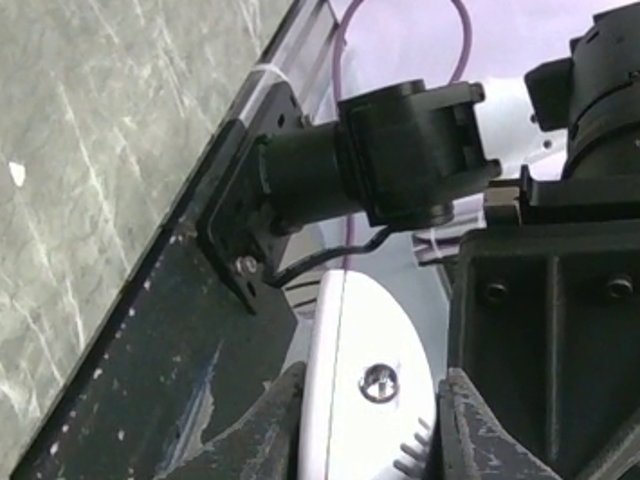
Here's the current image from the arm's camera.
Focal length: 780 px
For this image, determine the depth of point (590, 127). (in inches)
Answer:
9.1 inches.
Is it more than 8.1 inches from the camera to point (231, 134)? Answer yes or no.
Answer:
yes
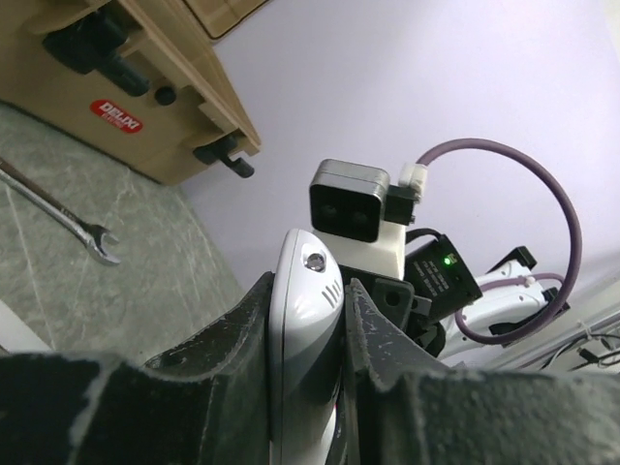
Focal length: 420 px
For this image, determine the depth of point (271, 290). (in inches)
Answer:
5.0 inches.
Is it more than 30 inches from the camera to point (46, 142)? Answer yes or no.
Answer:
no
